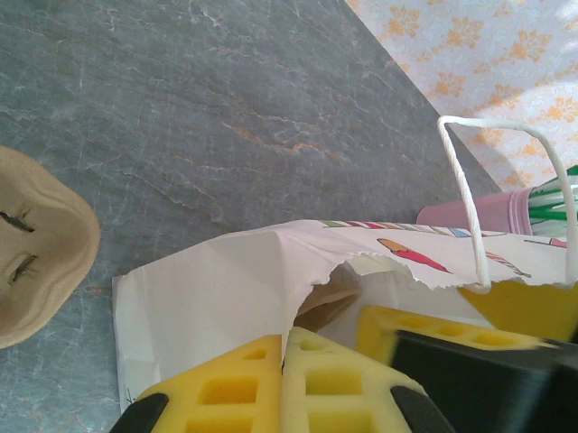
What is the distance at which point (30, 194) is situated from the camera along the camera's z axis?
217mm

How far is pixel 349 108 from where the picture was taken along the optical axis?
0.502m

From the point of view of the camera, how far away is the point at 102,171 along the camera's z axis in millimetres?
294

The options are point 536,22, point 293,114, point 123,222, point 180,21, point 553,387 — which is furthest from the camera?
point 536,22

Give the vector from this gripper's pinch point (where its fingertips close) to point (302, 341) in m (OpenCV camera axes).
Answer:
(0.003, -0.006, -0.011)

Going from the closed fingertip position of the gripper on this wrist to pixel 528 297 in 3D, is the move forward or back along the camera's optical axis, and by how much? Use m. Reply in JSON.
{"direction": "forward", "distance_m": 0.085}

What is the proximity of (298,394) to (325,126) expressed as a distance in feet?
1.424

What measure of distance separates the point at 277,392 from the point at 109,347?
265mm

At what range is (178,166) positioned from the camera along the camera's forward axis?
336 millimetres

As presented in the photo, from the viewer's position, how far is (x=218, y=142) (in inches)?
14.39

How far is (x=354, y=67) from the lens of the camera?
524 millimetres

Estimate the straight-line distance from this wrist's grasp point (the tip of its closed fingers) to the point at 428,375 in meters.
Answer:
0.039

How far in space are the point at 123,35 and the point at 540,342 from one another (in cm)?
37.2

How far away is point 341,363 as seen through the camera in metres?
0.072

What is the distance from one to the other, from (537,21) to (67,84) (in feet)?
1.959

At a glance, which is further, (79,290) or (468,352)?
(79,290)

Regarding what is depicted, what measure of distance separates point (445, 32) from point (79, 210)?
1.893ft

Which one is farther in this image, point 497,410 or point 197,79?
point 197,79

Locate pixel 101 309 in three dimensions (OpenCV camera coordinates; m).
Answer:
(-0.144, 0.073, 0.278)

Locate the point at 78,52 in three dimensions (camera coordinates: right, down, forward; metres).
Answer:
(-0.174, -0.139, 0.297)

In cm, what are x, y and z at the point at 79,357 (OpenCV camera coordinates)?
(-15.4, 10.5, 26.4)

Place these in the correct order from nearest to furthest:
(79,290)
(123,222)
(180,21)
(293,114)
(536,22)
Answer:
(79,290) < (123,222) < (180,21) < (293,114) < (536,22)

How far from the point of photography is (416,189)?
573mm

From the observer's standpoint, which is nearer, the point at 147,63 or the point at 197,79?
the point at 147,63

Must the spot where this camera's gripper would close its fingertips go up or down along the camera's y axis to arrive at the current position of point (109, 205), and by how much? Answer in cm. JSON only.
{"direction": "up", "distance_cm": 4.5}

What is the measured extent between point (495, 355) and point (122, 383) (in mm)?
269

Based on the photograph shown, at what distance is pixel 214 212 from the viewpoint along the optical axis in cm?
35.1
